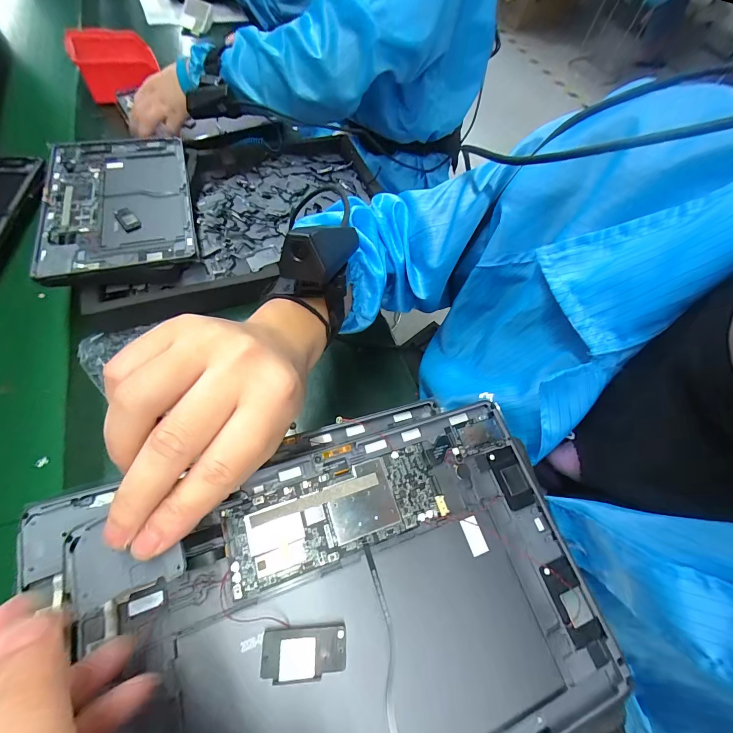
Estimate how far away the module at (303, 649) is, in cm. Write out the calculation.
Endpoints: (260, 657), (346, 650)
True size: about 4.2 cm
Apparent size = sqrt((346 - 260)^2 + (657 - 650)^2) = 86 px
Focal length: about 330 px
Distance from the camera = focal length * true size / apparent size = 330 * 4.2 / 86 = 16.1 cm
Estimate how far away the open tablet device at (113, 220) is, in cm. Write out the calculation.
Endpoints: (34, 245), (197, 245)
True size: about 20.8 cm
Apparent size = 197 - 34 = 163 px
Distance from the camera = focal length * true size / apparent size = 330 * 20.8 / 163 = 42.1 cm
